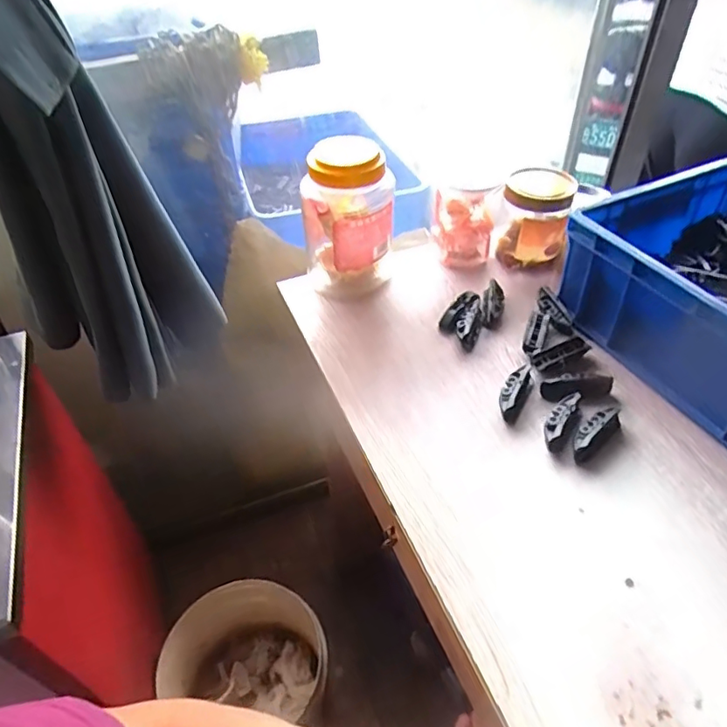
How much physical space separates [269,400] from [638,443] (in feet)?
2.696

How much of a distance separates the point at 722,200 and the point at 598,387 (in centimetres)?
32.9

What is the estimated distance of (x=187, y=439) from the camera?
48.41 inches

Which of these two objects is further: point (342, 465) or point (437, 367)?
point (342, 465)

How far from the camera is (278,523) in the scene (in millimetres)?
1278

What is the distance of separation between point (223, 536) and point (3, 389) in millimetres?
702

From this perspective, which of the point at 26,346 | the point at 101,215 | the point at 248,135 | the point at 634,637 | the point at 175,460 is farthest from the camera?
the point at 248,135

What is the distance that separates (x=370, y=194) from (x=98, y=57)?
0.571 m

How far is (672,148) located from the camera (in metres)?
1.023

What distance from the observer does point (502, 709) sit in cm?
36.2

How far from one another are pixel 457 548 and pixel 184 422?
89.9cm

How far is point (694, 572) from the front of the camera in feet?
1.389

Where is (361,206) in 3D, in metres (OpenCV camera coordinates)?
(-0.002, -0.179, 0.622)

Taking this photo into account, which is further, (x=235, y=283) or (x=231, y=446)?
(x=231, y=446)

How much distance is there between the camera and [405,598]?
1.108 metres

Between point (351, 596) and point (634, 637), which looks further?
point (351, 596)

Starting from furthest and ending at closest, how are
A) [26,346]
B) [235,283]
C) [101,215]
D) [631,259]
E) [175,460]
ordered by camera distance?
[175,460] → [235,283] → [26,346] → [101,215] → [631,259]

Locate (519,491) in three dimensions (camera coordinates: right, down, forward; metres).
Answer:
(0.137, 0.113, 0.481)

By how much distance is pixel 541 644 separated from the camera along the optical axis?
397 mm

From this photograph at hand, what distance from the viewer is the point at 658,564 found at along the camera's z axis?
1.411ft

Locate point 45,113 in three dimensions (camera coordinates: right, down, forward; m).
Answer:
(-0.293, -0.231, 0.504)

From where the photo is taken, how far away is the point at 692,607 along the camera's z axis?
0.404 metres

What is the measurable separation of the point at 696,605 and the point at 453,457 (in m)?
0.214
